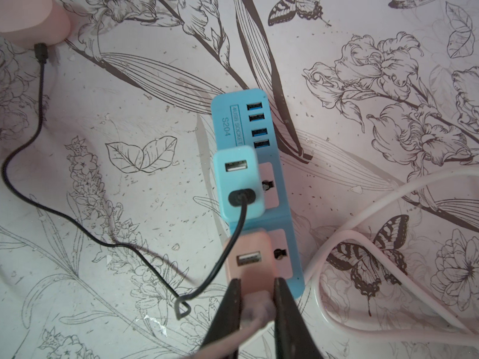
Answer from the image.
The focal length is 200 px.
Question: Relative to my fingertips, how far to the side is the pink charger near (29, 23)? A rough figure will do. Say it as you would aloud.
Answer: Two hundred seven millimetres to the left.

Question: Looking at the gripper, is the blue power strip near (241, 110) off to its left or its right?
Answer: Left.

Question: how far in front of the tool tip is the pink charger near (29, 23), along the approach
A rough figure will do. Say it as you would aloud.
Answer: One hundred fifty-six millimetres.

Question: Which way in the onboard image, up or down, gets the tool pointing at the pink charger near (29, 23)?
Answer: Up.

